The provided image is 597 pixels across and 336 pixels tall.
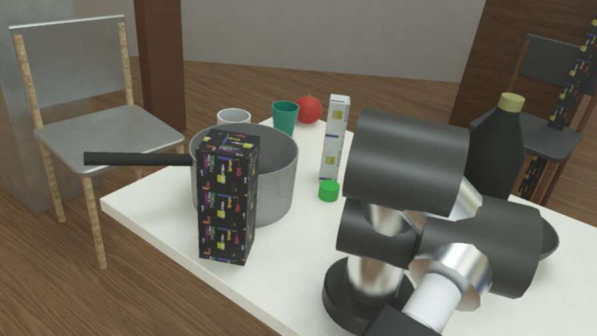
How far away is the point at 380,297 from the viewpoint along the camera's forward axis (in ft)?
1.964

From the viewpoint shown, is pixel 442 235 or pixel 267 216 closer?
pixel 442 235

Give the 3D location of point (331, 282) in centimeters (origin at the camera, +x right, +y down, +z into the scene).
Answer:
(4.9, 16.9, 64.0)

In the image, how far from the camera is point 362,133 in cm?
44.5

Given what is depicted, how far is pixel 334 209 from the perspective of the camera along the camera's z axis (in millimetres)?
853

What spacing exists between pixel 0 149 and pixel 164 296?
3.329ft

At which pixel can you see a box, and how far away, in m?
(226, 195), 0.629 m

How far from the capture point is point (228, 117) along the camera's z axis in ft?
3.144

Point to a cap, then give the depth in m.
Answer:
[328,191], 0.856 m

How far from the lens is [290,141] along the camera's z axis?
84.2cm

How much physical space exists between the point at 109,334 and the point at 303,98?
3.446 ft

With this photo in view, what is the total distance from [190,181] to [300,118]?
0.372m

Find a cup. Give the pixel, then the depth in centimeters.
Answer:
(284, 117), 102.8 centimeters

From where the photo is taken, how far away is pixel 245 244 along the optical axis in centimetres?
67.4

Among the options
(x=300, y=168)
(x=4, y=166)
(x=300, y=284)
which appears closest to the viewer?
(x=300, y=284)

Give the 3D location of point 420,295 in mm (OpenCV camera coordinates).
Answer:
(122, 128, 434)

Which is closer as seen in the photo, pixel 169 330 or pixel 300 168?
pixel 300 168

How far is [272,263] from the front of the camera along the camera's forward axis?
2.334 feet

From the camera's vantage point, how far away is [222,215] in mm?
650

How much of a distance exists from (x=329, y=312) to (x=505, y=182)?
309mm
